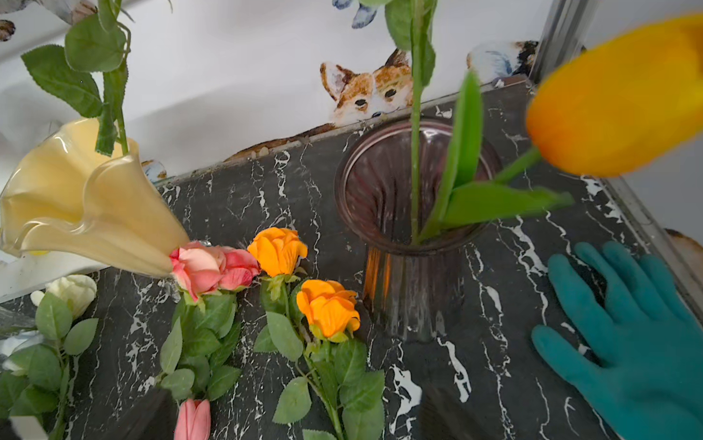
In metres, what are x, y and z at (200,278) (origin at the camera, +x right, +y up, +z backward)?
(-0.181, -0.065, -0.360)

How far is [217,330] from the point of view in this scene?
382mm

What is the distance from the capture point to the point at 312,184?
1.608ft

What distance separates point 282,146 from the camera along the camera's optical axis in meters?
0.544

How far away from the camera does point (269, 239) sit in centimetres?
38.9

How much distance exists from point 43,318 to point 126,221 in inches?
10.36

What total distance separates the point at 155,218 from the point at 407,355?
30.3 centimetres

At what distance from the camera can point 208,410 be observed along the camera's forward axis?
34.0cm

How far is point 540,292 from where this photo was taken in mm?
374

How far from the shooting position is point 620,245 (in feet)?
1.185

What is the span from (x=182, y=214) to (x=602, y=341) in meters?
0.546

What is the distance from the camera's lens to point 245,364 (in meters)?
0.379

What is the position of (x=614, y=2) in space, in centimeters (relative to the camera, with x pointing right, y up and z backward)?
(28.9, 22.8, -41.7)

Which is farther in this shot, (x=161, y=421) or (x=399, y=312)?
(x=399, y=312)

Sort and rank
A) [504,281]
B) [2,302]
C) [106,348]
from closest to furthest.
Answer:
[504,281]
[106,348]
[2,302]

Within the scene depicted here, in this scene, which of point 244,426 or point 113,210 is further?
point 113,210

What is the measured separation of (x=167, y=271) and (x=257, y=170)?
0.218 meters
